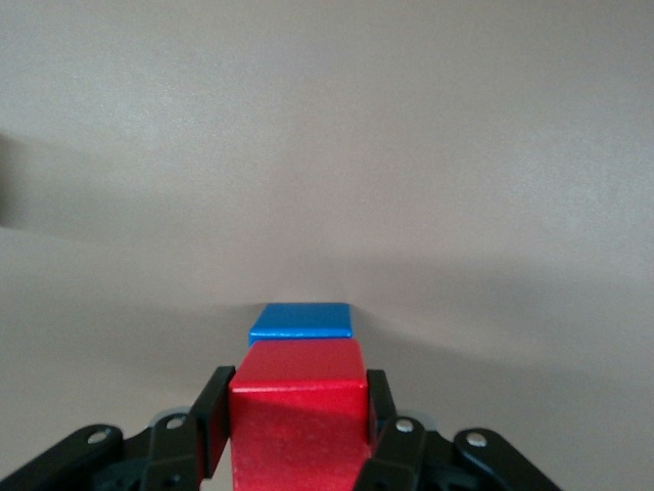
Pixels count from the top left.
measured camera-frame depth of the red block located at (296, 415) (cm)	13.9
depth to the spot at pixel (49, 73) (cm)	22.1
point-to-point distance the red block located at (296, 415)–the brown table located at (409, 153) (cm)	15.1
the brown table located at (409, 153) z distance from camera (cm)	22.3
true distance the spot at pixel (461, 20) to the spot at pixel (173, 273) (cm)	21.6
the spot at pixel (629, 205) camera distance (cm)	22.5
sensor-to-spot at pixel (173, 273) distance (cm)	23.4
